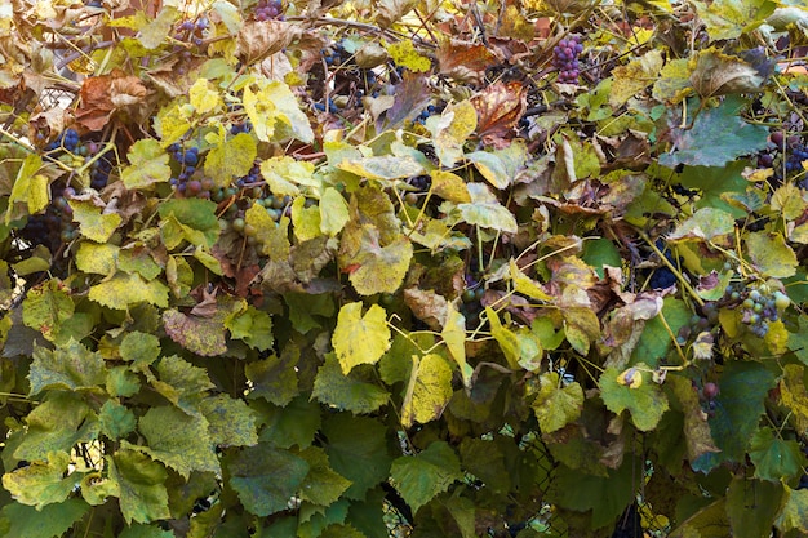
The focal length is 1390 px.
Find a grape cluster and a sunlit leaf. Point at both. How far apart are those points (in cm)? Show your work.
Grape cluster: at (53, 221), depth ≈ 182.4 cm
Sunlit leaf: at (426, 474), depth ≈ 182.3 cm
Difference across the image ≈ 59.2 cm
Depth difference = 182.4 − 182.3 = 0.1 cm
Straight-line distance = √(difference across the image² + depth difference²) = √(59.2² + 0.1²) = 59.2 cm
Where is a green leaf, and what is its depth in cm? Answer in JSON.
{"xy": [737, 410], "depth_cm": 173.3}
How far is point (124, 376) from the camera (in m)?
1.708
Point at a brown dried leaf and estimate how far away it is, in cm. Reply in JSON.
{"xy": [500, 111], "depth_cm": 184.4}
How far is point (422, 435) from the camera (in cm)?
190.5
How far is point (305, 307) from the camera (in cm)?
180.0
